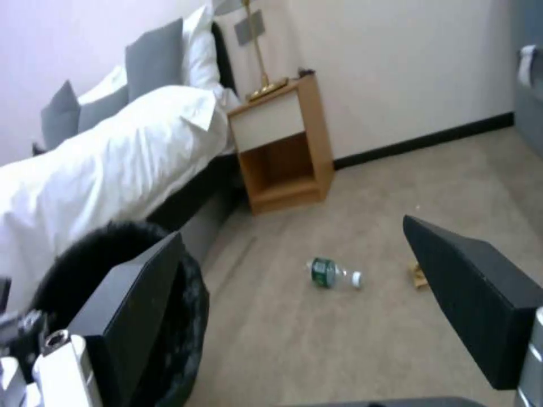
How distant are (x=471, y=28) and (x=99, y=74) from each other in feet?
7.188

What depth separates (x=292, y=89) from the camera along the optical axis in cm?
123.2

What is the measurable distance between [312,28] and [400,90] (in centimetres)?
50.1

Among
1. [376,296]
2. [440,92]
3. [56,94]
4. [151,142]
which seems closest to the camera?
[376,296]

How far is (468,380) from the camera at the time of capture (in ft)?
1.687

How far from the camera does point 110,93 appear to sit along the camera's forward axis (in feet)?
5.614

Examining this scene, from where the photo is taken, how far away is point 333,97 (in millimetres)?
1506

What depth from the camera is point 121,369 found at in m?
0.077

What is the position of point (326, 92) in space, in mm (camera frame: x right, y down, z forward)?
(301, -437, 1511)

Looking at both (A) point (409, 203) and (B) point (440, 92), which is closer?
(A) point (409, 203)

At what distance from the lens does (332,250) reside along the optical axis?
1.006 m

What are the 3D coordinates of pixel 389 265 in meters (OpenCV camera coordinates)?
(0.356, 0.148, 0.834)

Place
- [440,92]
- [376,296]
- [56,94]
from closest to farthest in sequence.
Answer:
[376,296] < [440,92] < [56,94]

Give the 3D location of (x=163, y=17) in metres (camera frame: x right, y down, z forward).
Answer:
(-0.634, -0.812, 1.650)

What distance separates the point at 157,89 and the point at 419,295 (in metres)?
1.302

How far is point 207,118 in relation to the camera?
45.08 inches

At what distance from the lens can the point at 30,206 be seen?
0.663 m

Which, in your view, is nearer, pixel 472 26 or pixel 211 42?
pixel 472 26

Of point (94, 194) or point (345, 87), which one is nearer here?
point (94, 194)

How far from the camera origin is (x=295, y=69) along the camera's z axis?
153.4cm

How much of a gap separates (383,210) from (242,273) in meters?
0.585

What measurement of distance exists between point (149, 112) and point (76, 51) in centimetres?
131.9

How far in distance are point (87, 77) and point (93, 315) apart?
2.389 m
